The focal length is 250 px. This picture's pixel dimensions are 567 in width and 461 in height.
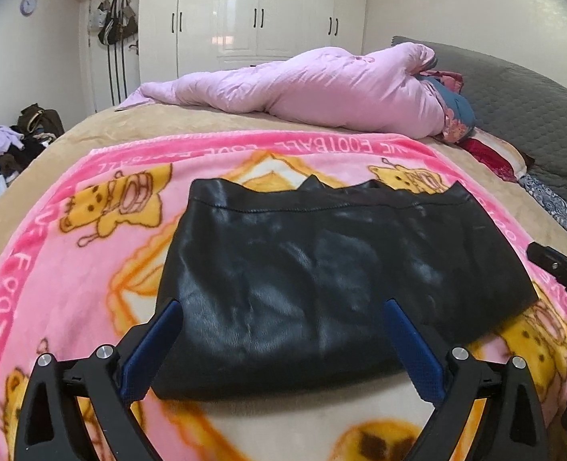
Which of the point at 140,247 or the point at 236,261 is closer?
the point at 236,261

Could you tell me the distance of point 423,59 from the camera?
783 millimetres

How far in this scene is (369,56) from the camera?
0.65m

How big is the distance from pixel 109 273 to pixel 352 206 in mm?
306

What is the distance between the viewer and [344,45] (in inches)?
82.34

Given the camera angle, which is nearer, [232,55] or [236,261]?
[236,261]

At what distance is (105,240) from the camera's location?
0.28m

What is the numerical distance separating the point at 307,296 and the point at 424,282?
12.5cm

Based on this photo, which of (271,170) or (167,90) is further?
(167,90)

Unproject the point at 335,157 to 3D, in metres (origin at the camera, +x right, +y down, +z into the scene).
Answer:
(0.112, -0.157, 0.508)

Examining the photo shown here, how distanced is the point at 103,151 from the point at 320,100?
66.2cm

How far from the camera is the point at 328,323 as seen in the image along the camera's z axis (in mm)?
179

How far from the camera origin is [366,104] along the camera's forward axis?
67.4 centimetres

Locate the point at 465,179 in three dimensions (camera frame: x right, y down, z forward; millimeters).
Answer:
(489, -139, 524)

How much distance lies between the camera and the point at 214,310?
0.586 ft

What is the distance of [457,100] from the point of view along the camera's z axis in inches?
30.36

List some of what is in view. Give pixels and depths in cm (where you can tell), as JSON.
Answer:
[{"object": "grey headboard", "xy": [522, 98]}, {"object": "tan bed", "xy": [210, 122], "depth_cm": 75.4}, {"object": "bunched lilac duvet", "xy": [302, 86], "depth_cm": 68.6}, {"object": "pink cartoon-bear blanket", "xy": [41, 259]}]

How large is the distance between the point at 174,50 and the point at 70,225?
7.742 ft
